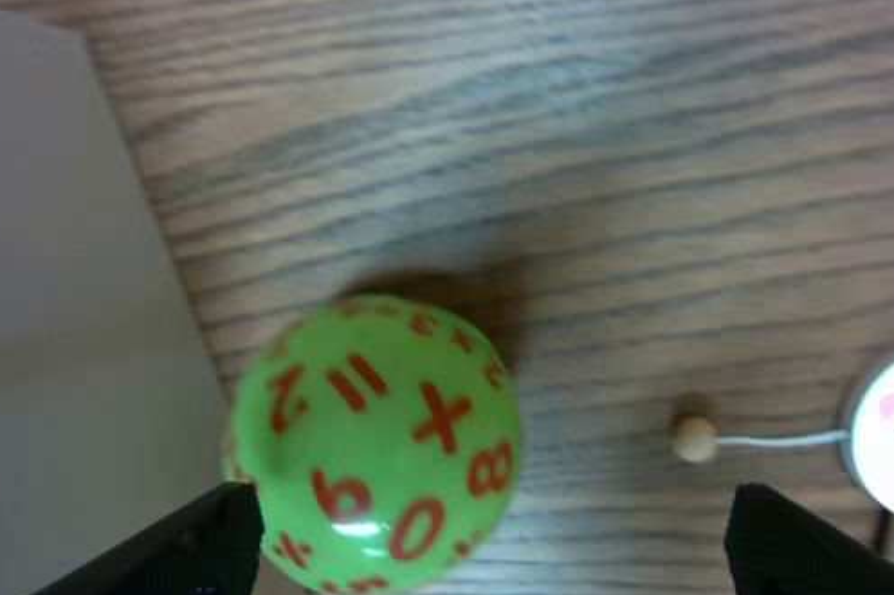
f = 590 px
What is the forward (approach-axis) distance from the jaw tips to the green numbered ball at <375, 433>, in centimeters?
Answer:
1.6 cm.
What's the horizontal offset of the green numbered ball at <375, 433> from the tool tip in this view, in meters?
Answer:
Left 0.020 m.
